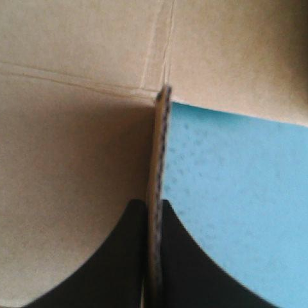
Question: Check whether the distance from the camera to the surface at (199, 279) is below 5 cm. (Y/N)
Answer: N.

Question: how far is the surface at (212, 270) from the surface at (78, 290) in real life
Report lengths in cm.
Answer: 3.1 cm.

Question: Depth-wise, which is further back, the surface at (179, 66) or the surface at (78, 290)?
Answer: The surface at (179, 66).

Question: I'm trying to figure out if the surface at (212, 270) or the surface at (178, 195) is closer to the camera. Which?
Answer: The surface at (212, 270).

Question: I want to know how far the surface at (27, 185) is from the camera. Report lengths in cm.
Answer: 16.7 cm.

Question: Depth to the surface at (130, 210), please. Report lengths in cm.
Answer: 10.7 cm.

